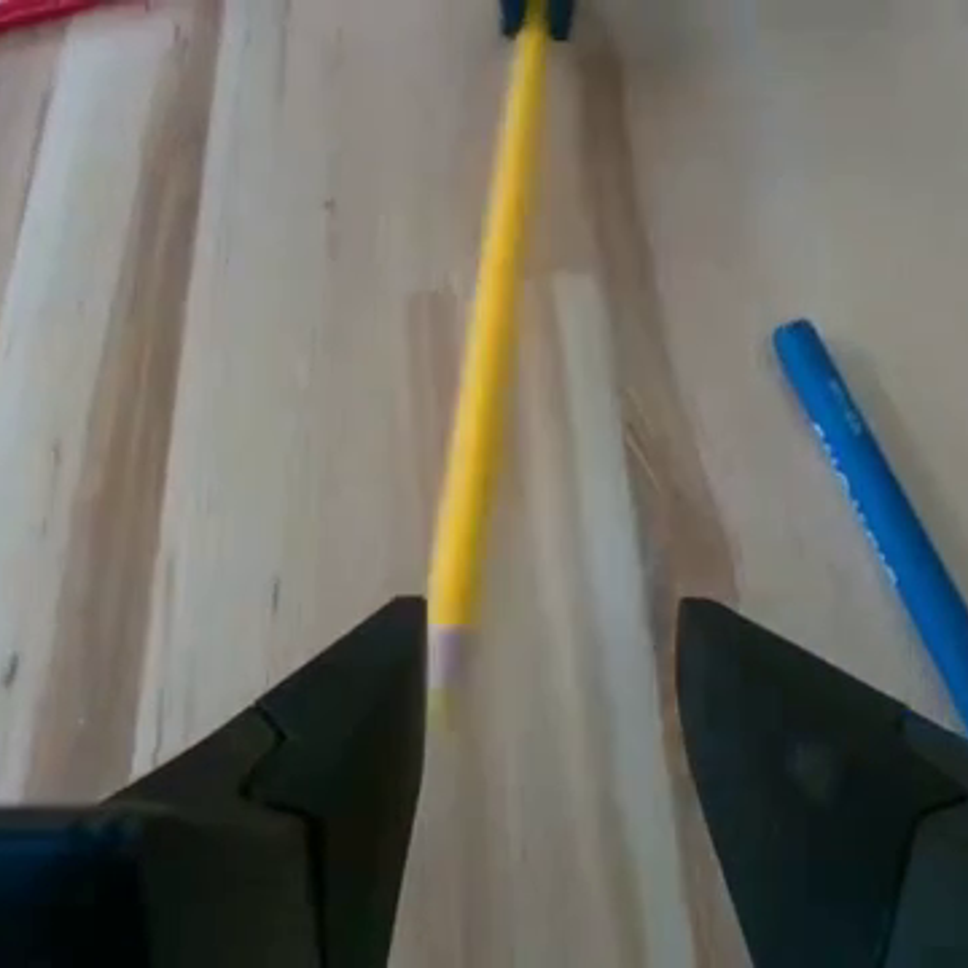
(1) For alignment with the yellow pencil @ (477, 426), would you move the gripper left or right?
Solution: My answer: left.
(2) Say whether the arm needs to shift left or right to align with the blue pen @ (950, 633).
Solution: Right, judging by the image.
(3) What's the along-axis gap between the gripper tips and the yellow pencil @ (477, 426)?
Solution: Roughly 0.064 meters ahead of the tips.
